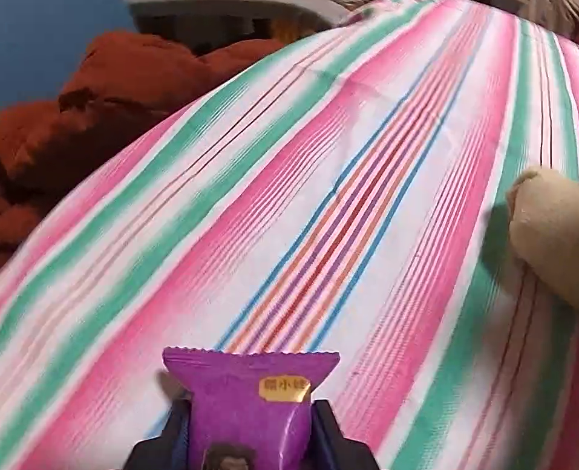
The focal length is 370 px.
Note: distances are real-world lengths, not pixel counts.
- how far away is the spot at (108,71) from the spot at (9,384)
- 21.2 centimetres
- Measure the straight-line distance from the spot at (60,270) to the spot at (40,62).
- 57.4 centimetres
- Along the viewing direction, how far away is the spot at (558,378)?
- 11.8 centimetres
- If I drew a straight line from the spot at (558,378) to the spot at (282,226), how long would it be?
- 14.1 centimetres
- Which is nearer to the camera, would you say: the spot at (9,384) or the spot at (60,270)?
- the spot at (9,384)
